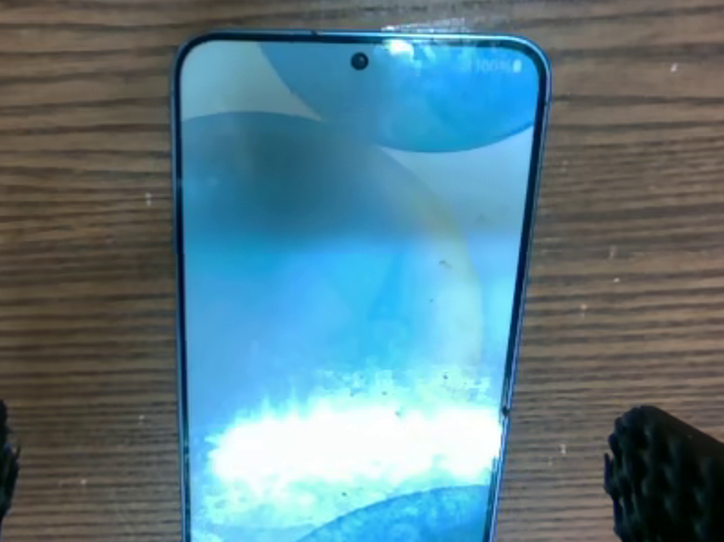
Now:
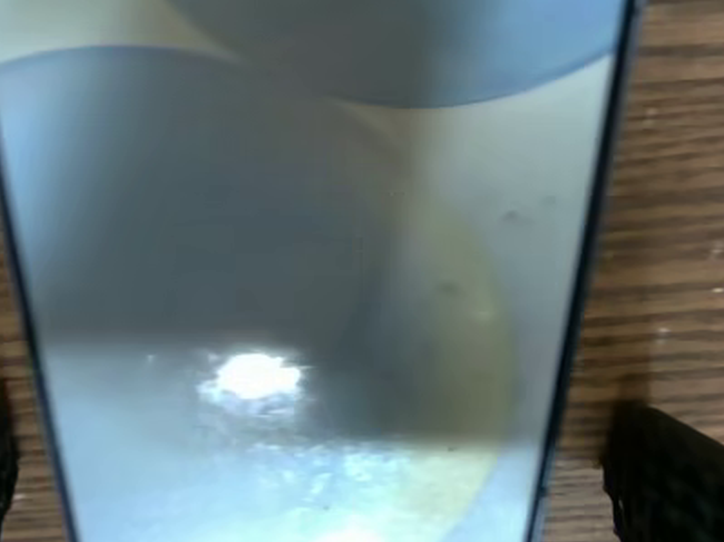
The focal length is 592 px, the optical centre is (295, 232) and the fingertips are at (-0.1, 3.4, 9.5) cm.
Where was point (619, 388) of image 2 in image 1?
[558, 348]
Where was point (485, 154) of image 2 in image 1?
[465, 181]
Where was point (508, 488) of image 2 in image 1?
[485, 407]
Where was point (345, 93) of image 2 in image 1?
[385, 142]
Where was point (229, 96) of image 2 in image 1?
[319, 143]
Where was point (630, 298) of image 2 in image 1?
[560, 283]
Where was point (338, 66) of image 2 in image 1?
[381, 127]
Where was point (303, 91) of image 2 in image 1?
[361, 141]
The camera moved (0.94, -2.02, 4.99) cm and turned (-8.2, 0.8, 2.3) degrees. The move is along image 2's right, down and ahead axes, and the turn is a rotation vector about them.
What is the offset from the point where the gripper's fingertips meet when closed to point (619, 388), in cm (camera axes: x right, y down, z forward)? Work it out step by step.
Same point in image 1: (558, 348)
Lens distortion: small
With the camera's turn undone = (558, 348) rotated by (8.2, -0.8, -2.3) degrees = (547, 251)
Shift in y = 251 − 388 = -137 px
Pixels from centre = 251 − 232 = 19 px
Depth = (focal length × move down − pixels from centre × move ahead) ÷ shift = (592 × (-2.02) − 19 × 4.99) ÷ (-137) = (-1195.84 − 94.81) ÷ (-137) = -1290.65 ÷ (-137) = 9.4 cm
Right of the camera = (x − centre x) × depth ÷ focal length = (619 − 295) × 9.4 ÷ 592 = 5.1 cm
Down from the camera = (y − centre y) × depth ÷ focal length = (388 − 232) × 9.4 ÷ 592 = 2.5 cm
From the fingertips = (right, down, depth) − fingertips = (5.1, 2.5, 9.4) − (-0.1, 3.4, 9.5) = (5.2, -0.9, -0.1) cm
Between the fingers? no
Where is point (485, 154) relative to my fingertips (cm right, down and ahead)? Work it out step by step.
Same point in image 1: (465, 181)
Lens distortion: small
With the camera's turn undone = (465, 181) rotated by (8.2, -0.8, -2.3) degrees = (456, 88)
Shift in y = 88 − 154 = -66 px
Pixels from centre = 88 − 232 = -144 px
Depth = (focal length × move down − pixels from centre × move ahead) ÷ shift = (592 × (-2.02) − (-144) × 4.99) ÷ (-66) = (-1195.84 − (-718.56)) ÷ (-66) = -477.28 ÷ (-66) = 7.2 cm
Right of the camera = (x − centre x) × depth ÷ focal length = (485 − 295) × 7.2 ÷ 592 = 2.3 cm
Down from the camera = (y − centre y) × depth ÷ focal length = (154 − 232) × 7.2 ÷ 592 = -0.9 cm
From the fingertips = (right, down, depth) − fingertips = (2.3, -0.9, 7.2) − (-0.1, 3.4, 9.5) = (2.4, -4.3, -2.3) cm
Between the fingers? no
